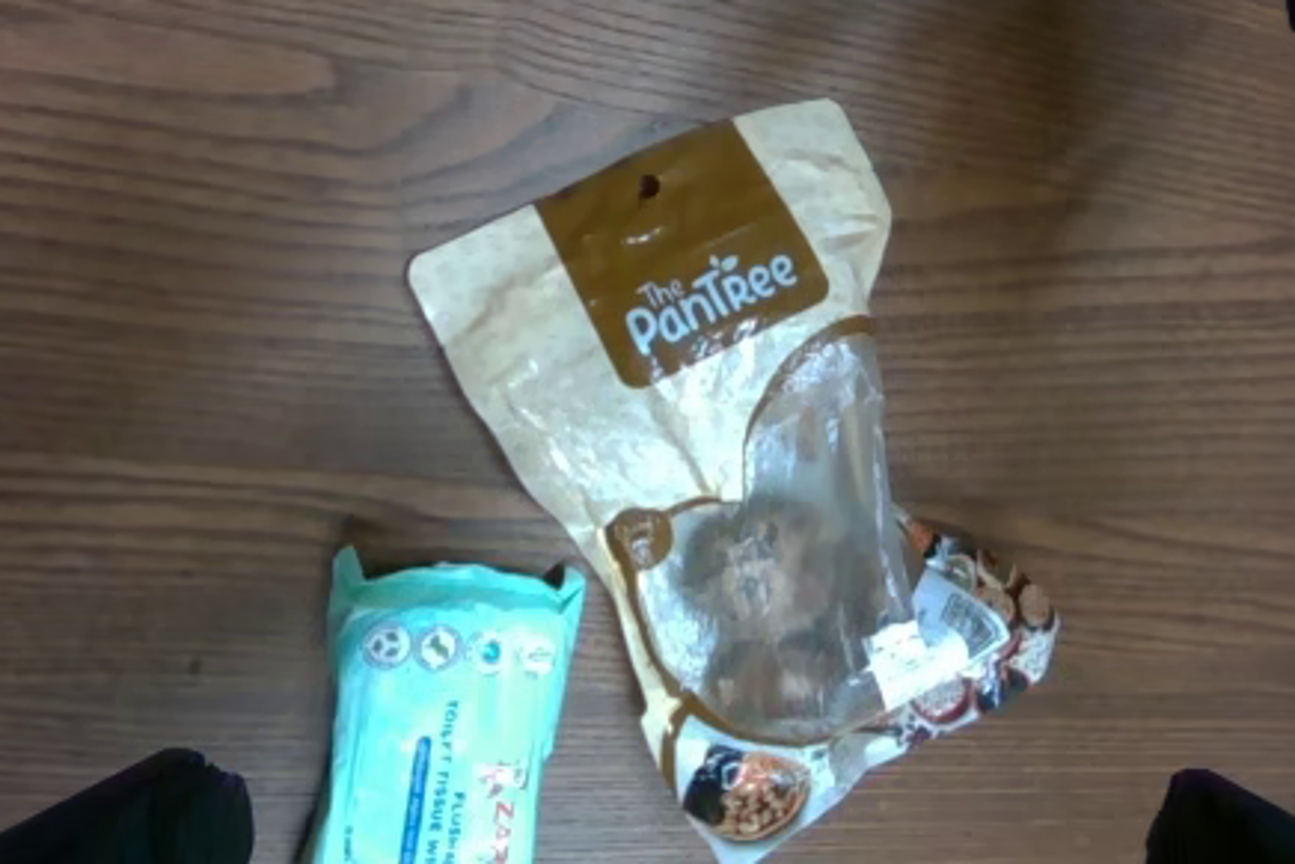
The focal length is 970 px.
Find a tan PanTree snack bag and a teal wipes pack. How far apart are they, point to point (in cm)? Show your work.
Tan PanTree snack bag: pixel (648, 313), depth ≈ 28.5 cm
Teal wipes pack: pixel (452, 633), depth ≈ 29.3 cm
Difference across the image ≈ 11.3 cm
Depth difference = 29.3 - 28.5 = 0.8 cm
Total distance = sqrt(difference across the image^2 + depth difference^2) = sqrt(11.3^2 + 0.8^2) = 11.3 cm
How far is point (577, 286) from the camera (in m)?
0.286
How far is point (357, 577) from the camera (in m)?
0.293
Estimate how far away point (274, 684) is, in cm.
30.1
